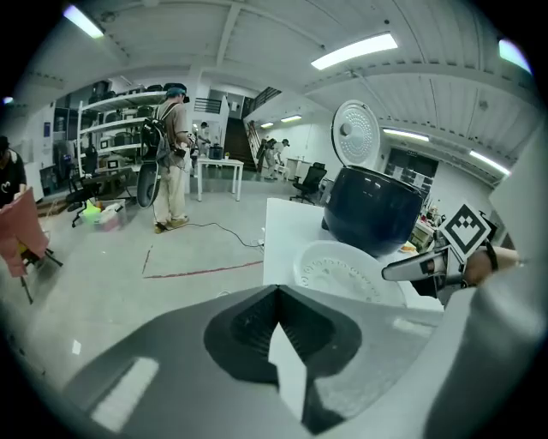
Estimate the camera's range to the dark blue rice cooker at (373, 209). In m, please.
0.254 m
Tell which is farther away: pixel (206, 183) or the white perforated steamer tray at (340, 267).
Pixel (206, 183)
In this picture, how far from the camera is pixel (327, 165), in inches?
138.3 in
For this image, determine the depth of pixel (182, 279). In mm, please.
849 mm
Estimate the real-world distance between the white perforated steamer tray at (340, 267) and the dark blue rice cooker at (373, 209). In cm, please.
15.3 cm
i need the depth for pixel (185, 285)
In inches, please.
32.0 in
